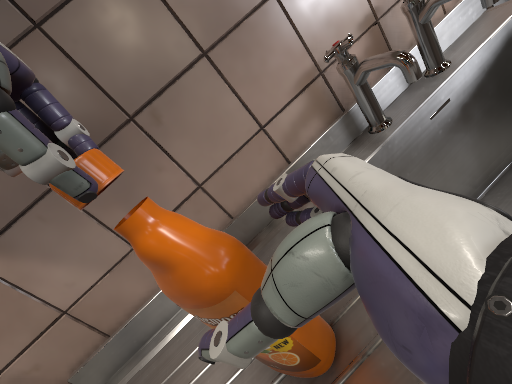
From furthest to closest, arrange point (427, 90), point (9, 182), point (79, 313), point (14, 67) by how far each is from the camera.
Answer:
point (427, 90), point (79, 313), point (9, 182), point (14, 67)

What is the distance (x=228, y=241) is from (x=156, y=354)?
0.396m

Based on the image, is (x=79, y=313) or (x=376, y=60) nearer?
(x=376, y=60)

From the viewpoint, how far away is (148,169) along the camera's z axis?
416mm

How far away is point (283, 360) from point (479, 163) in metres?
0.601

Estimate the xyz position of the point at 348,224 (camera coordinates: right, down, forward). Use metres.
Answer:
(0.031, 0.011, 0.078)

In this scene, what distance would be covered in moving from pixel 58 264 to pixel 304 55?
0.591 meters

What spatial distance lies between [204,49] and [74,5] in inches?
7.36

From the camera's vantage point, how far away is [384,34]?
50.1cm

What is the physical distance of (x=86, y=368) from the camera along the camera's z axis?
44.4cm

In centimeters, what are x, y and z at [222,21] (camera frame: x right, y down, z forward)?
(-5.7, -29.2, 40.0)

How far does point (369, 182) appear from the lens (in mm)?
82

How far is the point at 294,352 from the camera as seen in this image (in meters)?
0.207

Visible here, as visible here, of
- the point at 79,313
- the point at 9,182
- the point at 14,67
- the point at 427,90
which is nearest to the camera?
the point at 14,67

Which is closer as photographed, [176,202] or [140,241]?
[140,241]

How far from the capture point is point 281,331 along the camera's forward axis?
3.65 inches

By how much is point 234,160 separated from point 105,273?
321 mm

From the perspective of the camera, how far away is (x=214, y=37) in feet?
1.318

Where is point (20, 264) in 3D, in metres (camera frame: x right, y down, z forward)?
(-0.392, 0.121, 0.388)

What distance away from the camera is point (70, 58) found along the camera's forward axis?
13.83 inches

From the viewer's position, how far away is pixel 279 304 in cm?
8.8

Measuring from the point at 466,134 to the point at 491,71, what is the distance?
0.131 m
